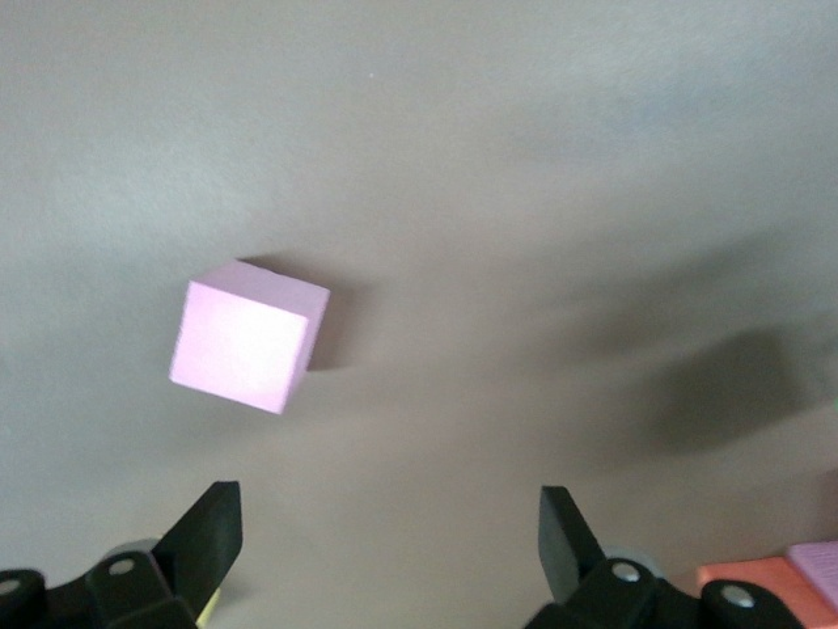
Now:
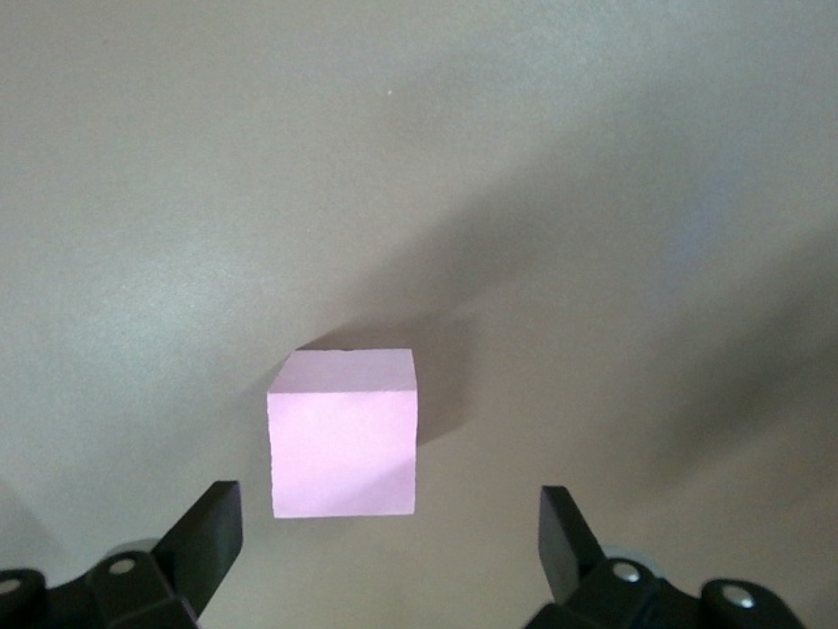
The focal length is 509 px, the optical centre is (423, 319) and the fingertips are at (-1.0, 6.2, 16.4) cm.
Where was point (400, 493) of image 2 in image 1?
[272, 394]
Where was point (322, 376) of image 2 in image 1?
[242, 283]
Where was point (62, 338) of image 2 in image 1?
[48, 186]
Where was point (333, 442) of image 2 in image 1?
[232, 336]
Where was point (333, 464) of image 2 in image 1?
[227, 353]
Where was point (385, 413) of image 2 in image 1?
[280, 327]
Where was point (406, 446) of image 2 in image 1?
[288, 358]
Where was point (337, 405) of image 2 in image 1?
[244, 308]
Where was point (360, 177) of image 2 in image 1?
[329, 136]
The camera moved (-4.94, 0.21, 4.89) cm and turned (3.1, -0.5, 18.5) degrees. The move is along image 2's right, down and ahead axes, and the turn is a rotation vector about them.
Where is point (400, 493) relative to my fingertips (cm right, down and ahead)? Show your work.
Same point in image 1: (272, 394)
Lens distortion: small
Without the rotation = (272, 394) rotated by (-3.1, 0.5, -18.5) degrees = (311, 466)
Parallax in x = 311 - 400 = -89 px
Pixels from centre = 311 - 423 = -112 px
Depth = (focal length * move right - pixels from centre * move ahead) / parallax = (509 * (-4.94) - (-112) * 4.89) / (-89) = (-2514.46 - (-547.68)) / (-89) = -1966.78 / (-89) = 22.1 cm
Right of the camera = (x - centre x) * depth / focal length = (400 - 423) * 22.1 / 509 = -1.0 cm
Down from the camera = (y - centre y) * depth / focal length = (493 - 319) * 22.1 / 509 = 7.6 cm
Offset = (right, down, depth) - fingertips = (-1.0, 7.6, 22.1) - (-1.0, 6.2, 16.4) = (0.0, 1.4, 5.7) cm
Is that point where the fingertips would close? no
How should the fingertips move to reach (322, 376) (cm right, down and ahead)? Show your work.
Same point in image 1: (242, 283)
Lens distortion: small
Without the rotation = (242, 283) rotated by (-3.1, 0.5, -18.5) degrees = (249, 369)
Parallax in x = 249 - 322 = -73 px
Pixels from centre = 249 - 423 = -174 px
Depth = (focal length * move right - pixels from centre * move ahead) / parallax = (509 * (-4.94) - (-174) * 4.89) / (-73) = (-2514.46 - (-850.86)) / (-73) = -1663.6 / (-73) = 22.8 cm
Right of the camera = (x - centre x) * depth / focal length = (322 - 423) * 22.8 / 509 = -4.5 cm
Down from the camera = (y - centre y) * depth / focal length = (376 - 319) * 22.8 / 509 = 2.6 cm
Offset = (right, down, depth) - fingertips = (-4.5, 2.6, 22.8) - (-1.0, 6.2, 16.4) = (-3.5, -3.6, 6.4) cm
Is that point where the fingertips would close? no
